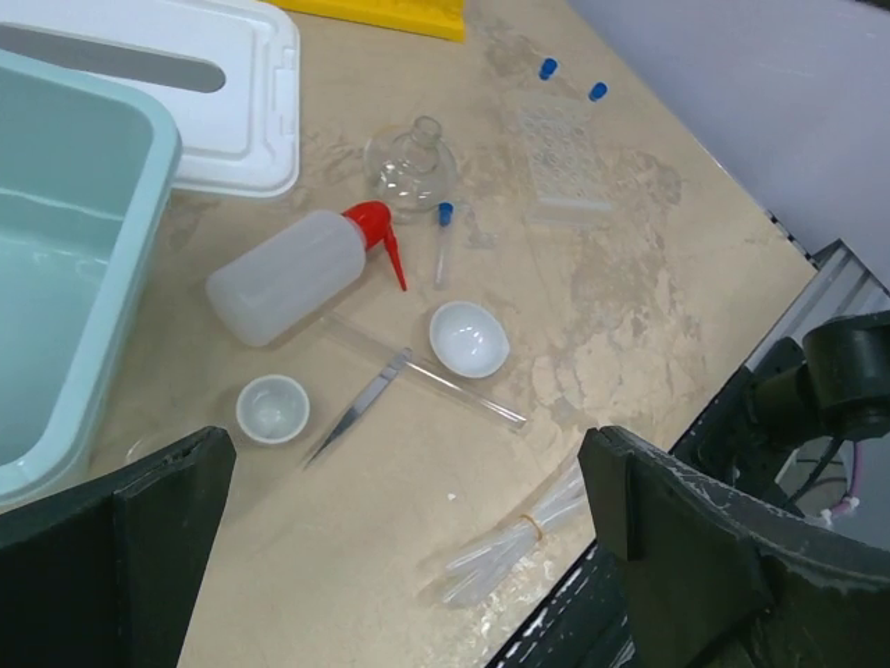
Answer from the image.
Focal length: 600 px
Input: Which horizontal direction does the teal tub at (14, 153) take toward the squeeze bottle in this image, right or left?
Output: Right
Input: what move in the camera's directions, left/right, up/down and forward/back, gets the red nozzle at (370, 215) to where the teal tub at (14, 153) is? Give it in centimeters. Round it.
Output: Left: 19 centimetres / up: 1 centimetre / back: 11 centimetres
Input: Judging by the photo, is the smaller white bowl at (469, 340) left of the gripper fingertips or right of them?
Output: Right
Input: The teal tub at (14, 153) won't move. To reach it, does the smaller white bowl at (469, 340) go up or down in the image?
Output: Up
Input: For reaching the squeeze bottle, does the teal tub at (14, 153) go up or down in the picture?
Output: Down
